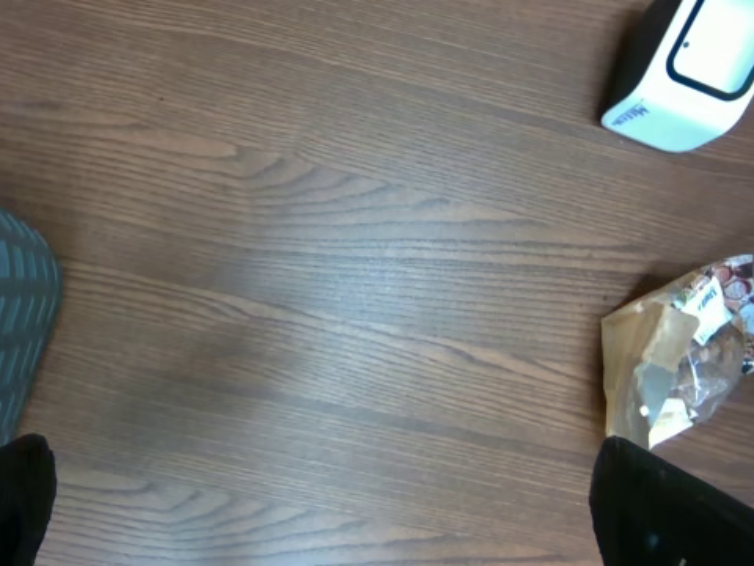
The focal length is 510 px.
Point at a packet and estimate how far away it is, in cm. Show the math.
Position in the image: (685, 337)
Edge pixels: (654, 293), (713, 413)
Span in the image = √((713 - 654)² + (413 - 293)²) = 134 px
Actual span ≈ 11.0 cm
Depth = focal length × actual span / span in the image = 510 × 11.0 / 134 = 41.9 cm
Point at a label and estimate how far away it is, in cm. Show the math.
Position in the image: (707, 307)
Edge pixels: (693, 294), (721, 326)
Span in the image = √((721 - 693)² + (326 - 294)²) = 43 px
Actual span ≈ 3.4 cm
Depth = focal length × actual span / span in the image = 510 × 3.4 / 43 = 40.3 cm
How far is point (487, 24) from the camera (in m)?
0.45
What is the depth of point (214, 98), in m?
0.42
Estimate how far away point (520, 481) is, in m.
0.45
